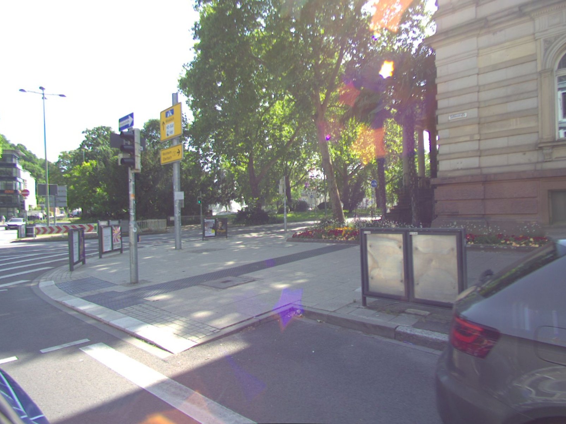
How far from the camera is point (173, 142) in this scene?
1364 cm

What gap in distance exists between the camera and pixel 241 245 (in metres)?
14.4

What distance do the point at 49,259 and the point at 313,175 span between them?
206 feet

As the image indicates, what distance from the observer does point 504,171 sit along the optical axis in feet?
34.1

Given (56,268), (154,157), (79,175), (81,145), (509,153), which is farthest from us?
(81,145)

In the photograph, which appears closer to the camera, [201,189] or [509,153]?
[509,153]

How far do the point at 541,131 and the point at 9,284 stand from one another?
46.9 ft

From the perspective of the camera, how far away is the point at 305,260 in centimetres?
956

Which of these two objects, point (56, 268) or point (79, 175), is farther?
point (79, 175)

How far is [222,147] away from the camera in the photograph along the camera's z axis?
3130cm

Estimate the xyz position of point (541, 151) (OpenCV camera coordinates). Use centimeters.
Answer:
(728, -165, 982)

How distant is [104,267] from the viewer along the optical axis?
10362 millimetres

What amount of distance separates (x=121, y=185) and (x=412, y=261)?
35825mm

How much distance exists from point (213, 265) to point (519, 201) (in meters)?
8.93

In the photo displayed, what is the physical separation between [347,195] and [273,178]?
13.5m

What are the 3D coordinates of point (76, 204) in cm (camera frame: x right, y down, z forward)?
(-3271, -119, 5637)

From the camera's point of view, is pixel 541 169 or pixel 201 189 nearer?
pixel 541 169

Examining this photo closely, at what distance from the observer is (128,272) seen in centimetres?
914

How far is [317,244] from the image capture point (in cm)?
1314

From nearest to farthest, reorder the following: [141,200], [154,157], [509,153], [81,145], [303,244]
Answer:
[509,153] < [303,244] < [141,200] < [154,157] < [81,145]

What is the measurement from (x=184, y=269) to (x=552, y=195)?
1020 centimetres

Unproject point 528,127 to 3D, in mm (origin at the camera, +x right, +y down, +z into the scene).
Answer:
(7014, -2341, 9979)

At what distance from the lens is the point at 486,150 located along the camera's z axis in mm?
10760
